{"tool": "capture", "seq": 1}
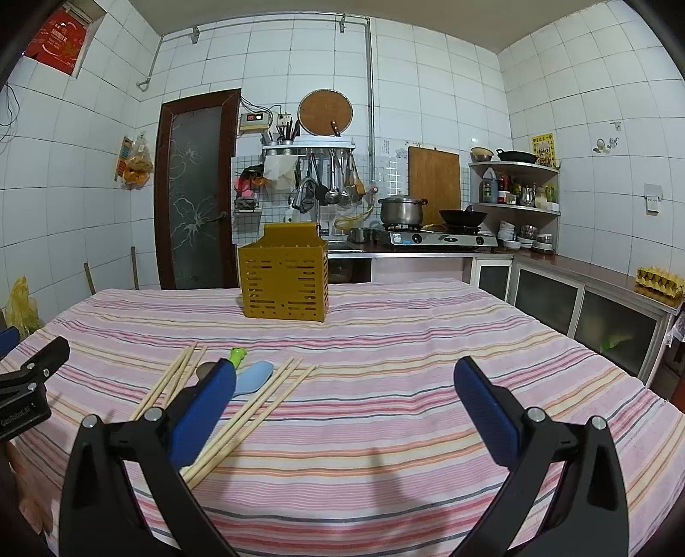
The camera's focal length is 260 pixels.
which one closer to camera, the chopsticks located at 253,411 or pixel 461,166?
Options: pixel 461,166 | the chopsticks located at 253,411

the chopsticks located at 253,411

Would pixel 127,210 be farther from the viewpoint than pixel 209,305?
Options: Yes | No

Yes

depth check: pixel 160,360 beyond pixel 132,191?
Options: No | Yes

No

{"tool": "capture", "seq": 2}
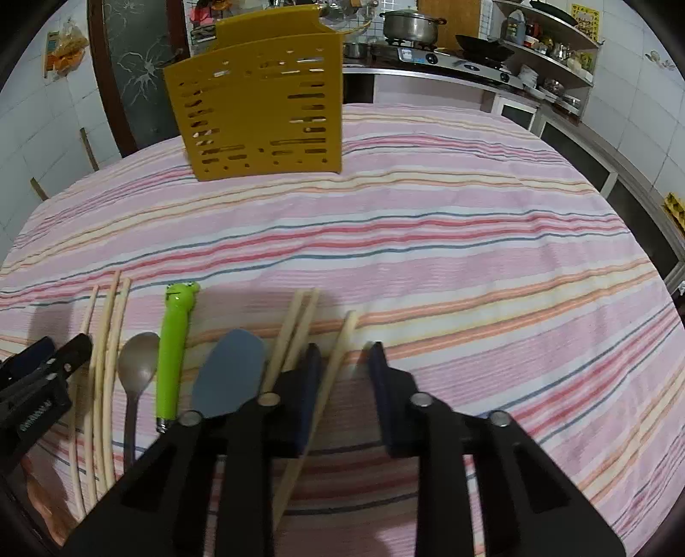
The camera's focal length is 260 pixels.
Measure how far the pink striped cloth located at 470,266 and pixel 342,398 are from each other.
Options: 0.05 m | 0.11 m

0.11 m

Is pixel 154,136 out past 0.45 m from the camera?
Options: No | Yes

Yes

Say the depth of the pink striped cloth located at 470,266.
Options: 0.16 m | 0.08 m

0.16 m

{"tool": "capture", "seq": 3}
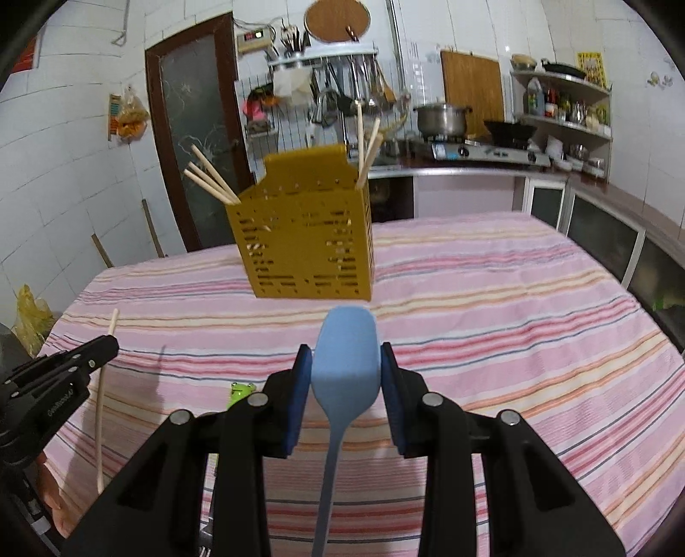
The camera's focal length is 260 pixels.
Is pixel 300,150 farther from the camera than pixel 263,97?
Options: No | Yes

No

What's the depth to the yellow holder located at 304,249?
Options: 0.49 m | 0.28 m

0.28 m

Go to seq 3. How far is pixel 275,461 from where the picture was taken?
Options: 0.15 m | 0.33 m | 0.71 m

0.15 m

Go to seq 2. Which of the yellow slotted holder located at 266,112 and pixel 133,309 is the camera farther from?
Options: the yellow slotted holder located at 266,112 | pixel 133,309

the yellow slotted holder located at 266,112

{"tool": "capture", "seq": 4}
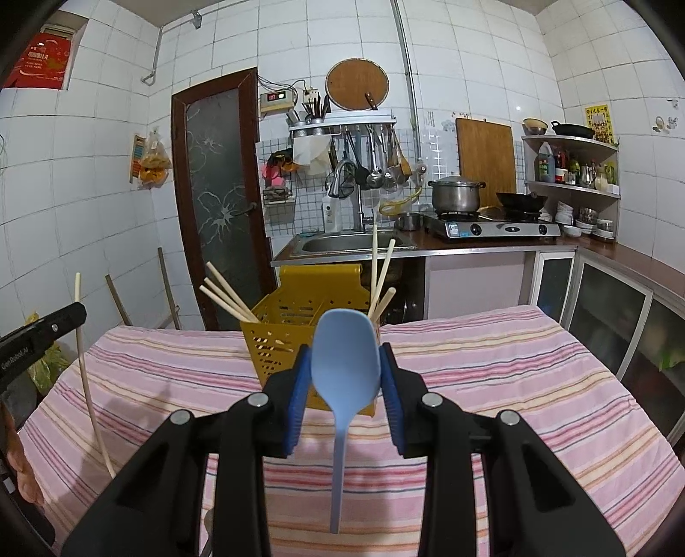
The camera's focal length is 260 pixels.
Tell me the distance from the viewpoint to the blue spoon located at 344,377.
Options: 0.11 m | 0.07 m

0.11 m

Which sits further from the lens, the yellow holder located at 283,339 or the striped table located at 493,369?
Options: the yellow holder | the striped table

the striped table

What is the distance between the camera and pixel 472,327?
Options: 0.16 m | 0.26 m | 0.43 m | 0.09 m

0.43 m

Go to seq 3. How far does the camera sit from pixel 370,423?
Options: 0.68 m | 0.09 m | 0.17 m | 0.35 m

0.17 m

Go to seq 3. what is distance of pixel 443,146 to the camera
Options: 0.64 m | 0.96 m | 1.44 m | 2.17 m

0.96 m

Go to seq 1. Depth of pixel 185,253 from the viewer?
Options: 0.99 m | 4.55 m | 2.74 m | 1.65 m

1.65 m

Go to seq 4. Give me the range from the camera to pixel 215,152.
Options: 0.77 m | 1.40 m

1.40 m

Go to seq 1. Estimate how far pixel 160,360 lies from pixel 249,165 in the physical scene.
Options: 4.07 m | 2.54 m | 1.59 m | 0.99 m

1.59 m

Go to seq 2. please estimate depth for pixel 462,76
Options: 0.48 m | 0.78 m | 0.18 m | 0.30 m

0.78 m

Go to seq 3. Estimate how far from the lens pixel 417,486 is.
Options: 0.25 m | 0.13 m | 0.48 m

0.13 m

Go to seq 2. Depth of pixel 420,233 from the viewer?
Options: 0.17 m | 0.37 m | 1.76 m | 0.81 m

0.17 m

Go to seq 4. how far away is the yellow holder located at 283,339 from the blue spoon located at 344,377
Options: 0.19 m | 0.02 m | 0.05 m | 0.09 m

0.19 m

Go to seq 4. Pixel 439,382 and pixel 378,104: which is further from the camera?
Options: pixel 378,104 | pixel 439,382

pixel 378,104

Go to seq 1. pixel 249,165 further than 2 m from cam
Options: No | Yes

No

